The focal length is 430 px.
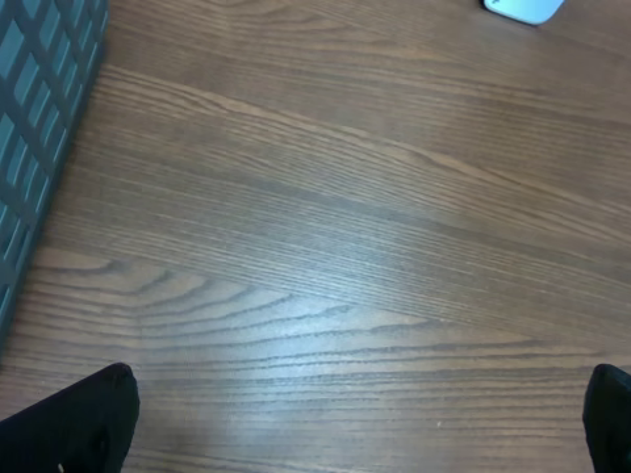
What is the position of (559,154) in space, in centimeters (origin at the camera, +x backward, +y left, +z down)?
(-43.9, -26.5, -8.9)

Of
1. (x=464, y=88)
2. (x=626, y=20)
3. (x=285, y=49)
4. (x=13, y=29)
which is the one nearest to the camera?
(x=13, y=29)

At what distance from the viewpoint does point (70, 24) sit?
271mm

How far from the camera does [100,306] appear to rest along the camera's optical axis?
0.315 meters

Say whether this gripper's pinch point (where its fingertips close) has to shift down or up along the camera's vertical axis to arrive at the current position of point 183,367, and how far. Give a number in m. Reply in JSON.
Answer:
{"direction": "down", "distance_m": 0.059}

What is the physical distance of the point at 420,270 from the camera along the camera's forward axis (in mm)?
369

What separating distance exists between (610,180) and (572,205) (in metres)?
0.069

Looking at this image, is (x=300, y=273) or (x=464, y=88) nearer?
(x=300, y=273)

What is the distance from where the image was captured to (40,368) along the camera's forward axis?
298mm

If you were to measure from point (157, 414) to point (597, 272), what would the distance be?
414mm

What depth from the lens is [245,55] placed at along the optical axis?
398 millimetres

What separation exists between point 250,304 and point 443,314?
16.3 centimetres

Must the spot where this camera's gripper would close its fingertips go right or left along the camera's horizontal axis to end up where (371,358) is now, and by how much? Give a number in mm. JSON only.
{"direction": "right", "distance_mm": 38}

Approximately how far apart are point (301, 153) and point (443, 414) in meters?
0.251

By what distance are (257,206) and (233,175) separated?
3.3 cm

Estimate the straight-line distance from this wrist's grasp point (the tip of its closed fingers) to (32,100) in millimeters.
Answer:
250

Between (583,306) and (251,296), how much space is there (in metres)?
0.313

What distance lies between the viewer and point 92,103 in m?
0.357

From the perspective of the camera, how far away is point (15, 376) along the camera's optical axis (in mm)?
294

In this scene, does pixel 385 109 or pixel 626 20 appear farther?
pixel 626 20

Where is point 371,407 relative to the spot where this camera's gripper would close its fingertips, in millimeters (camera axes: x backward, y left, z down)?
(-233, -36, 99)

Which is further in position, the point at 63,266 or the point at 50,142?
the point at 63,266

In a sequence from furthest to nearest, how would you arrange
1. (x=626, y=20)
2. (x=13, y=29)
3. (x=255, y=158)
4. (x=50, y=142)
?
(x=626, y=20) > (x=255, y=158) > (x=50, y=142) > (x=13, y=29)

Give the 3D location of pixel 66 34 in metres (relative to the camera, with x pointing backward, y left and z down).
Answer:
(-0.271, 0.150, -0.122)

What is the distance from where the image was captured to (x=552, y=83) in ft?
1.536

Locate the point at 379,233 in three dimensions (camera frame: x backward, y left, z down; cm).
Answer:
(-37.1, -5.7, -0.3)

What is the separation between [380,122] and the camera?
406 mm
